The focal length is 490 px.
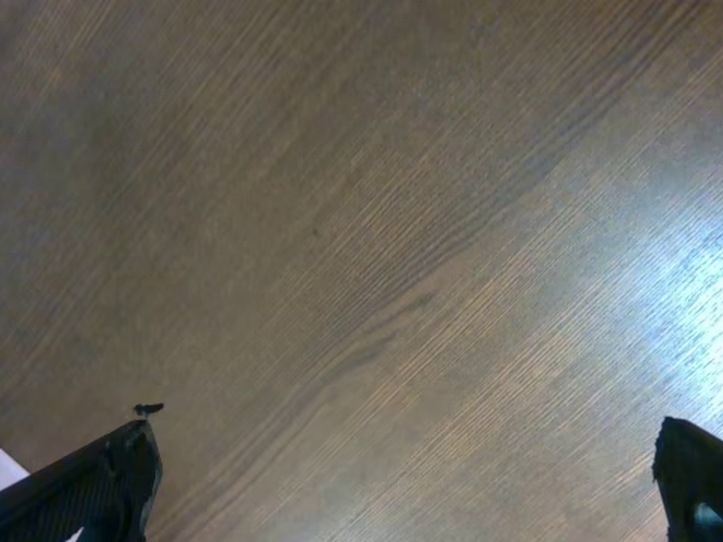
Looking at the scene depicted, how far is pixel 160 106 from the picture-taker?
0.327 metres

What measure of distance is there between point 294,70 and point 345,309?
15.7 centimetres

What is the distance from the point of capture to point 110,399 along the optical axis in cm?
36.8

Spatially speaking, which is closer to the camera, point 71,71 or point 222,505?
point 71,71

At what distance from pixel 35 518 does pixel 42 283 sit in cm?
34.6

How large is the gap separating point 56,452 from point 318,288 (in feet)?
0.794

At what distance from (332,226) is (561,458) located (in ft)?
0.728

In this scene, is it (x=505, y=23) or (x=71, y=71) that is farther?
(x=71, y=71)

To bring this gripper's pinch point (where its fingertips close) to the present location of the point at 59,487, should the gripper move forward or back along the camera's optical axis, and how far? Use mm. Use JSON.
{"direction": "back", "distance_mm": 23}

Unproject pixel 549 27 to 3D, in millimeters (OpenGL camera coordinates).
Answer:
(113, 147, -285)

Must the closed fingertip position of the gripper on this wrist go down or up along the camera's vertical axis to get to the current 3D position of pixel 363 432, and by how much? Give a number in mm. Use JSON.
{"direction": "down", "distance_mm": 79}

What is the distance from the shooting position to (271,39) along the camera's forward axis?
0.310 meters

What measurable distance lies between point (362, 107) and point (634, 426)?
0.277 metres

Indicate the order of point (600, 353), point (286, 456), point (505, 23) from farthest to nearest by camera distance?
point (286, 456) → point (600, 353) → point (505, 23)

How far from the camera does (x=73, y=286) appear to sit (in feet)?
1.173

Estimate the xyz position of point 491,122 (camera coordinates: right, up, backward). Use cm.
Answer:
(8.1, 9.2, -29.8)

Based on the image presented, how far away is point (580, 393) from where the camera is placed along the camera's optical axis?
0.317 meters

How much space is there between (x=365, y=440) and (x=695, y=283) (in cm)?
24.2

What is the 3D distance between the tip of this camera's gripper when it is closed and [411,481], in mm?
276

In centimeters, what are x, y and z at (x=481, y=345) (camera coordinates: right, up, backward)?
(8.0, -5.0, -32.2)

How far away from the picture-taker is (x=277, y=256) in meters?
0.332

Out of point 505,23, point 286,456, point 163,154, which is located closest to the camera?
point 505,23

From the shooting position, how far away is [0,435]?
0.387 metres

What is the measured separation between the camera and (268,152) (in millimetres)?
322

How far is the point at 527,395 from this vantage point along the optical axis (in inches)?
12.69

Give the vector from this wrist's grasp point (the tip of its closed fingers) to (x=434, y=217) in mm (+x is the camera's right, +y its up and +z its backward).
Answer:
(41, 69, -218)
